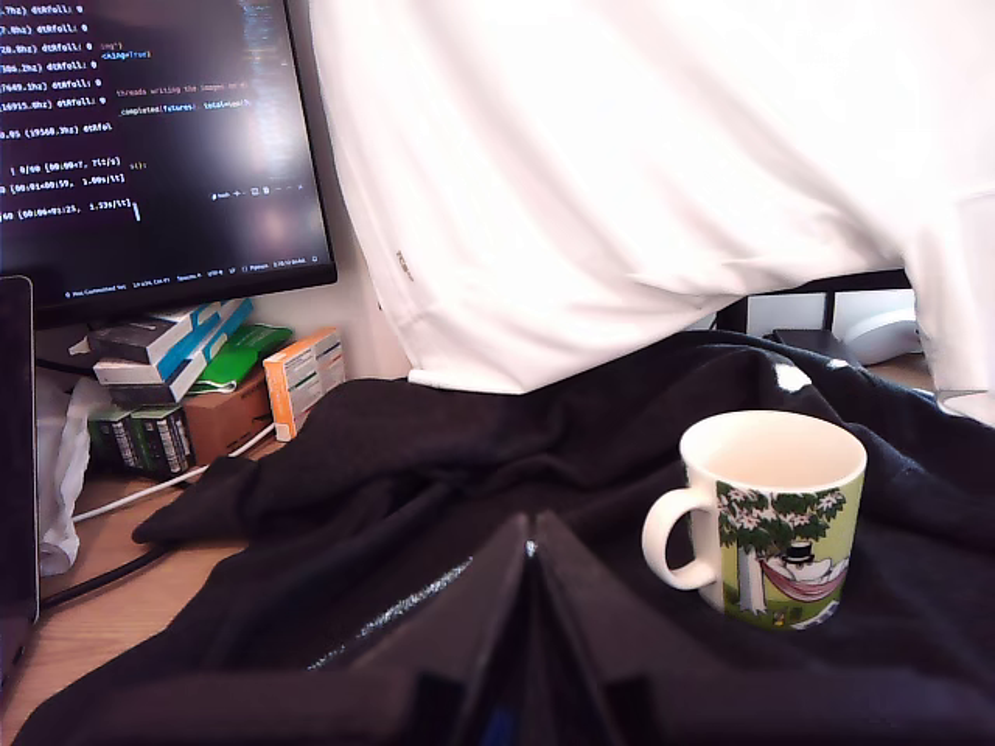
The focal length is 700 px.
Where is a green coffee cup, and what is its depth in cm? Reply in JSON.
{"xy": [773, 515], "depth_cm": 30.4}
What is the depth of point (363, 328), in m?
0.644
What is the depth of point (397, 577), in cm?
39.3
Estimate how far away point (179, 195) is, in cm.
52.1
